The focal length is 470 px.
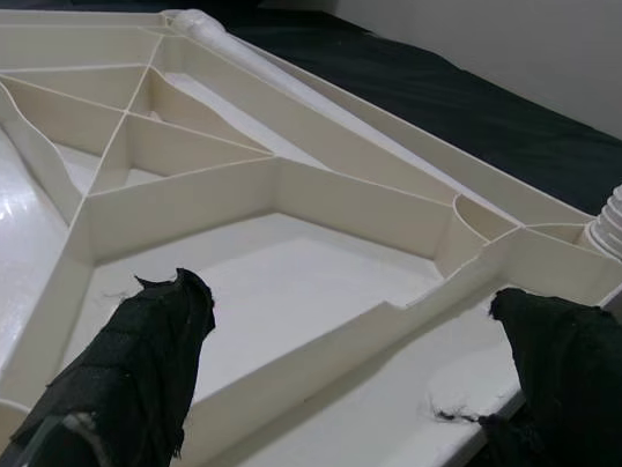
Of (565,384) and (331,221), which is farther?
(331,221)

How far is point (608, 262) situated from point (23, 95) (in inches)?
13.42

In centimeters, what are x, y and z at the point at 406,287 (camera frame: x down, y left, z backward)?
(2.7, -4.7, -23.1)

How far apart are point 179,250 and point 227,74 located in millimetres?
224

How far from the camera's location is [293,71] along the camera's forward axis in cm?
38.6

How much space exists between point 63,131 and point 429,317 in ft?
0.817

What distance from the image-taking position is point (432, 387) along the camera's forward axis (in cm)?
17.5

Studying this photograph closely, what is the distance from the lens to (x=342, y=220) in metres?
0.262

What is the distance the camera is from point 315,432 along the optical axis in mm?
154

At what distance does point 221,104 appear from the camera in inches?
15.70

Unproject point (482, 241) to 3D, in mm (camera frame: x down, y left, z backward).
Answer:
(4, -83, -227)

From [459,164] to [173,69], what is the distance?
0.287 meters

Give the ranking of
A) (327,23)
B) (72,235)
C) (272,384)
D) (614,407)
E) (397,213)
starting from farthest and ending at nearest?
(327,23)
(397,213)
(72,235)
(272,384)
(614,407)

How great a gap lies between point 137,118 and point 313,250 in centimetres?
13.1

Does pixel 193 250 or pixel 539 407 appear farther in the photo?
pixel 193 250

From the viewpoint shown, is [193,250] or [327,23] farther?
[327,23]

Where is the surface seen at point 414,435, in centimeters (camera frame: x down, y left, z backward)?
(6.8, -3.5, -15.7)

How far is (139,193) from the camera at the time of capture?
0.220 meters

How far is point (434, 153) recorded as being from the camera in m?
0.301

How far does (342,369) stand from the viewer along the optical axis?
6.87 inches

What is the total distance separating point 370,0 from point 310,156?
0.589 metres

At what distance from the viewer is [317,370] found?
0.164 m

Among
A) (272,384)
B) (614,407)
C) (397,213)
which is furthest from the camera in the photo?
(397,213)
